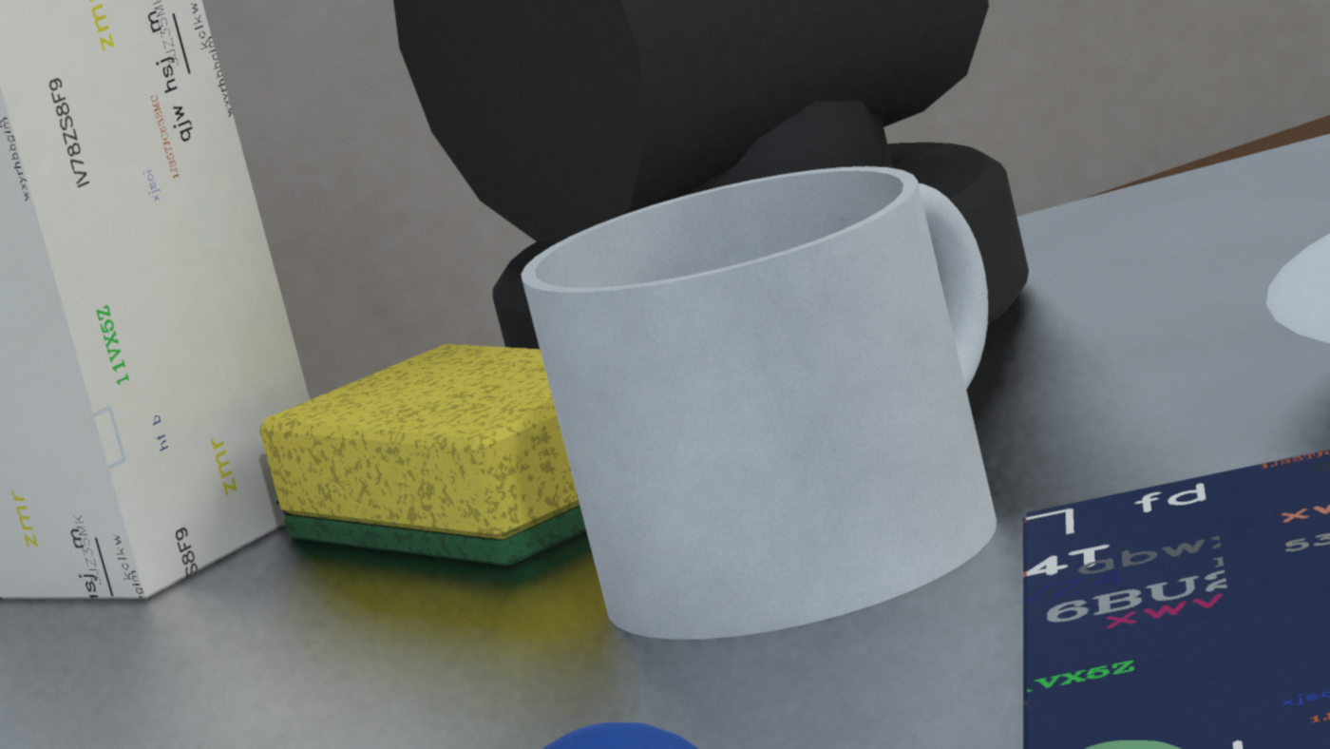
> So which is further, point (x=503, y=255) or the mug located at (x=769, y=398)?
point (x=503, y=255)
> If you stretched a string from the mug located at (x=769, y=398) straight to the sponge located at (x=430, y=459), how long would it be?
13.9 centimetres
> How far into the scene is the sponge located at (x=430, y=459), counting from the camera?
97.0 centimetres
> Ranking point (x=1119, y=523) and point (x=332, y=531) by distance from the camera, which comes out farther?
point (x=332, y=531)
> Which object, point (x=173, y=8) or point (x=634, y=364), has more distance to the camera?
point (x=173, y=8)
> Say which is nearer to the lens: point (x=674, y=81) or point (x=296, y=310).
point (x=674, y=81)
